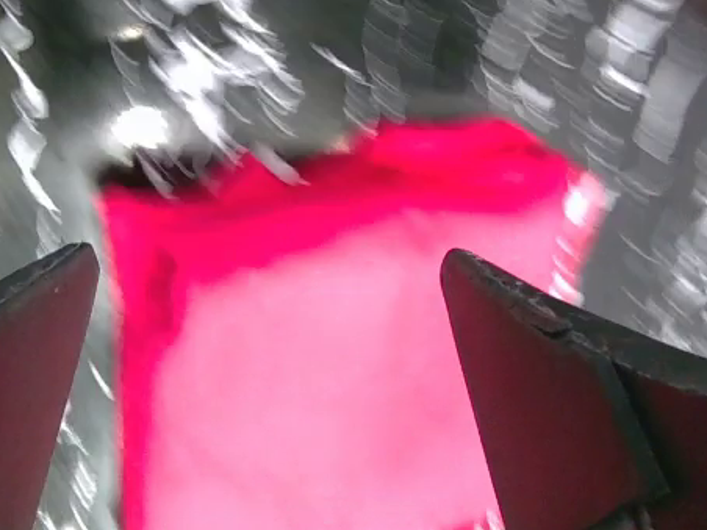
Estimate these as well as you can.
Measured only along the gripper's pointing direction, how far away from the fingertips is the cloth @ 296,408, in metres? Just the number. 0.019
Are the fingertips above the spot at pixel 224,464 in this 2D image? yes
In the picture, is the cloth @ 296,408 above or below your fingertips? below
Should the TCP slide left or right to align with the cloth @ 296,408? right
